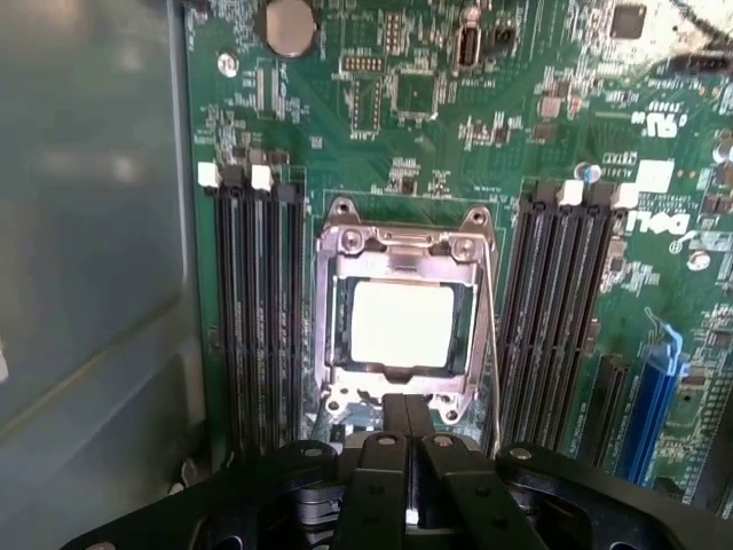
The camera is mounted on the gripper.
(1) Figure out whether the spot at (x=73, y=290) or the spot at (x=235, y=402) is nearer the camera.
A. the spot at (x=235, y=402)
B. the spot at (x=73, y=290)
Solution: B
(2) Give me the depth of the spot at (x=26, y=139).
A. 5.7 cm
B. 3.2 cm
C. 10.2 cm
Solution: C
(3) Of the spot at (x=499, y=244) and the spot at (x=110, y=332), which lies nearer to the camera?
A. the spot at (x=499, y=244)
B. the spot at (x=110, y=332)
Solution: B
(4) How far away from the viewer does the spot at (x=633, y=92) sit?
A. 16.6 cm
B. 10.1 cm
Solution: A
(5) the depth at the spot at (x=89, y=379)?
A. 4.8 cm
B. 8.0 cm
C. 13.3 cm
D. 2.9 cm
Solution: C
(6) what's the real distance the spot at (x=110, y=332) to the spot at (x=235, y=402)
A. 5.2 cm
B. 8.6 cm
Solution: B
